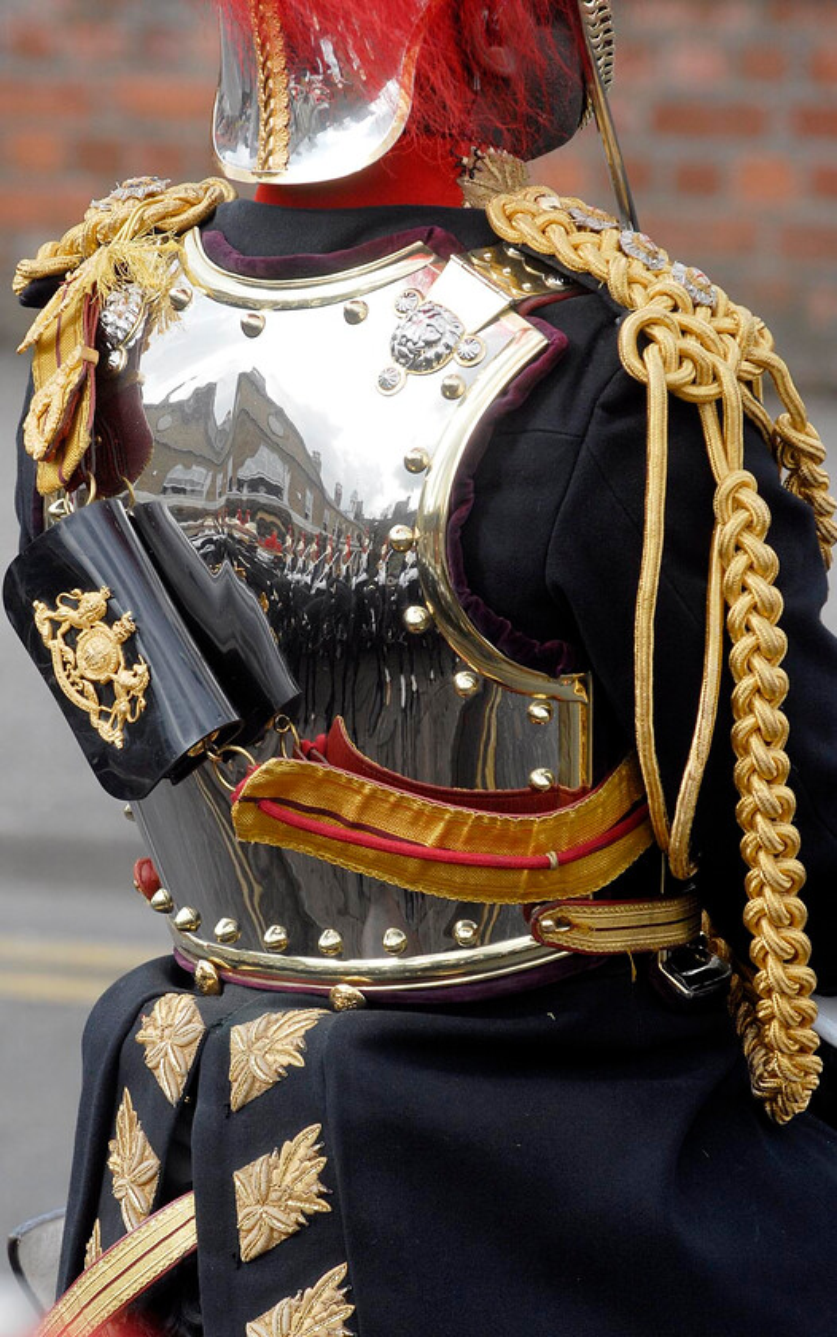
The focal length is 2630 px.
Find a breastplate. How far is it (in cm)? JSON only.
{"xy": [346, 583], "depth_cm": 152.8}
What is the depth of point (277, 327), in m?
1.552
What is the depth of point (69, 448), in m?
1.614
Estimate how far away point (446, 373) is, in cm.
150.8
